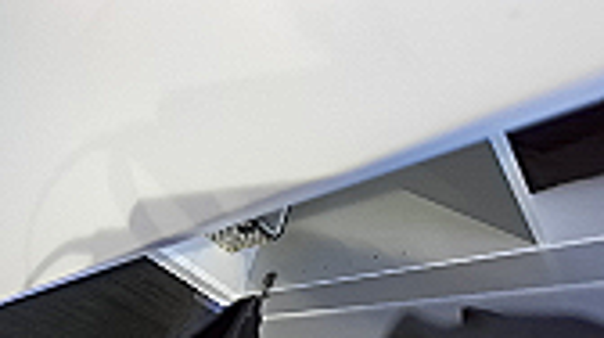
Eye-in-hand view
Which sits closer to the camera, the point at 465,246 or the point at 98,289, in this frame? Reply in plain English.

Closer: the point at 465,246

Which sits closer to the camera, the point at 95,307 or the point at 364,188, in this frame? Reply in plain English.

Closer: the point at 95,307

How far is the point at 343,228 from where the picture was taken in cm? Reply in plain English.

Estimated at 84.3 centimeters.

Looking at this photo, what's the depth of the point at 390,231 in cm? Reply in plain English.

73.7 centimeters from the camera.

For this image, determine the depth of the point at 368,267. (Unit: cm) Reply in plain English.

About 70.6 centimeters from the camera.

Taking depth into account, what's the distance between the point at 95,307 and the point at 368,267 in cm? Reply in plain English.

About 59.5 centimeters apart.

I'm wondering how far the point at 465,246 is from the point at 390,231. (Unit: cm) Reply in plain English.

Looks like 17.4 centimeters.

